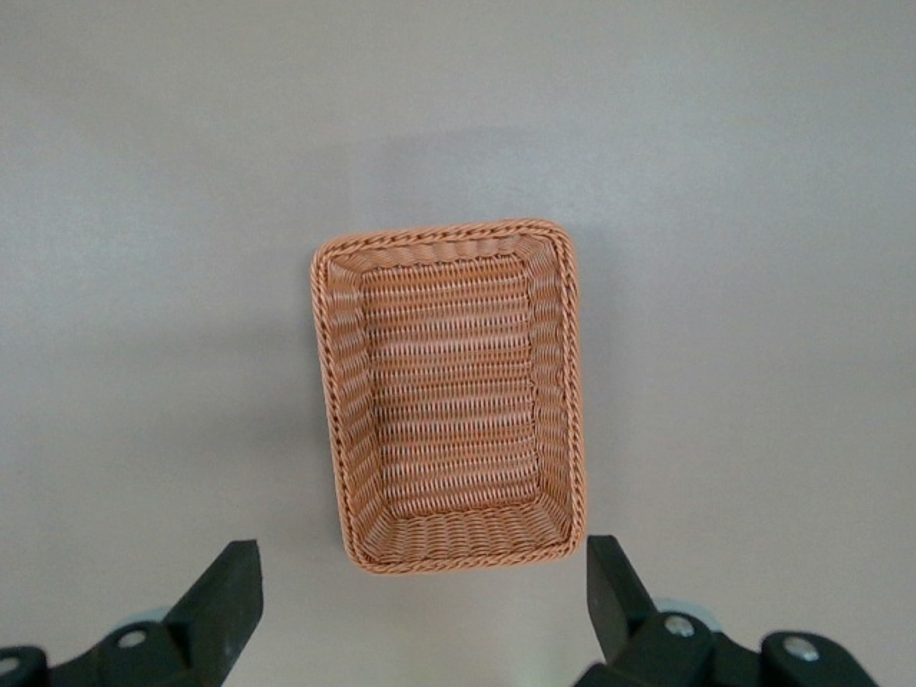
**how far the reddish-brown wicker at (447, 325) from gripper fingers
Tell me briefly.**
About 42.0 centimeters straight-line.

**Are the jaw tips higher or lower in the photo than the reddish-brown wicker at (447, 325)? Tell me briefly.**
The jaw tips are lower in the photo.

